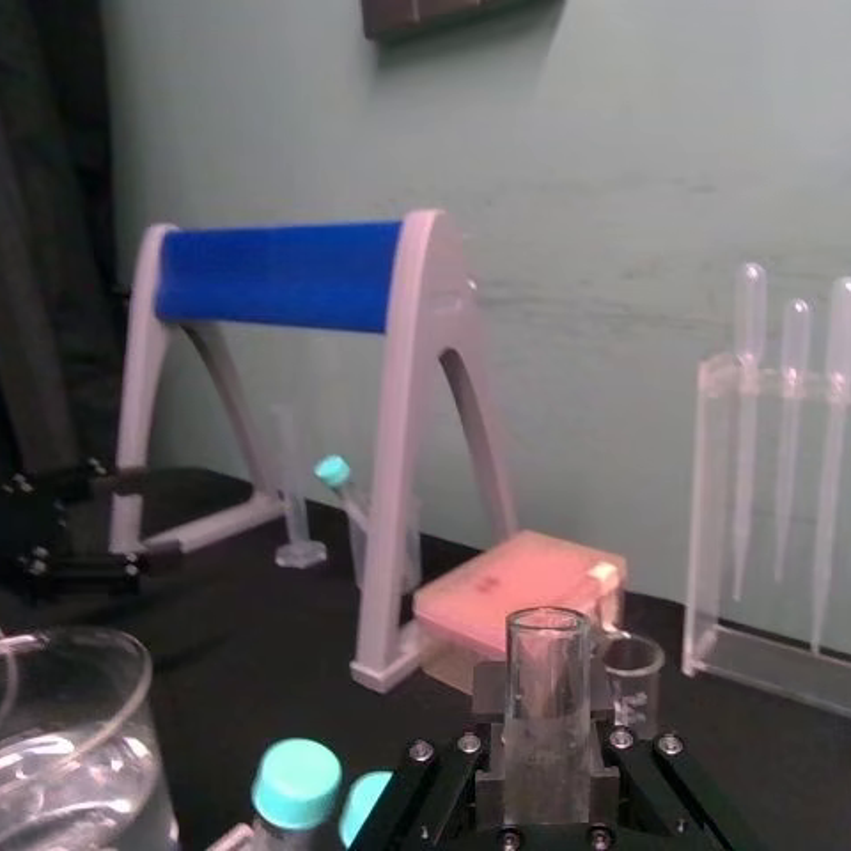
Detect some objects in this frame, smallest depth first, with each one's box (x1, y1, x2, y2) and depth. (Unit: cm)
tube with turquoise cap: [252, 739, 342, 851]; 18.4 cm
plastic transfer pipette: [732, 264, 766, 599]; 35.8 cm
plastic transfer pipette: [775, 300, 812, 582]; 35.8 cm
small clear glass cup: [597, 631, 665, 739]; 37.1 cm

